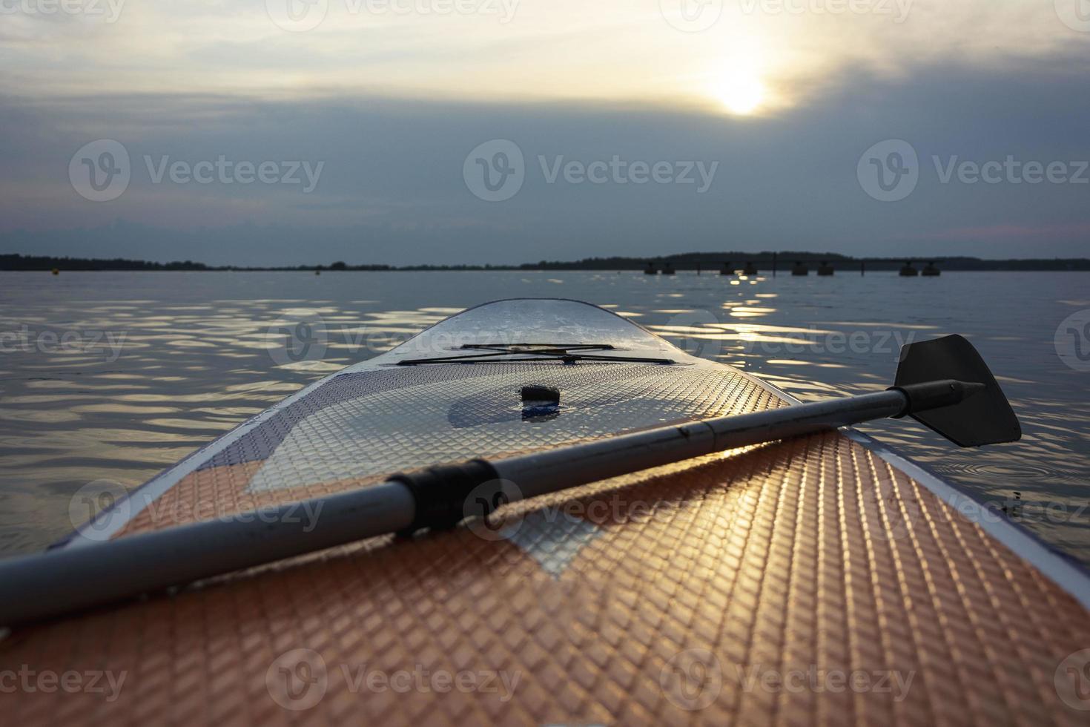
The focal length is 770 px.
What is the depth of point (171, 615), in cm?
38.1
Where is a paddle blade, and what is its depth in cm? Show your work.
Location: (971, 410)
Edge pixels: (915, 343), (1004, 441)
Span in pixels = √((1004 − 915)² + (441 − 343)²) = 132 px
True span ≈ 16.0 cm
Depth = focal length × true span / span in pixels = 770 × 16.0 / 132 = 93.3 cm
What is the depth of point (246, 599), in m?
0.396
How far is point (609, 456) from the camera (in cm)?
53.9
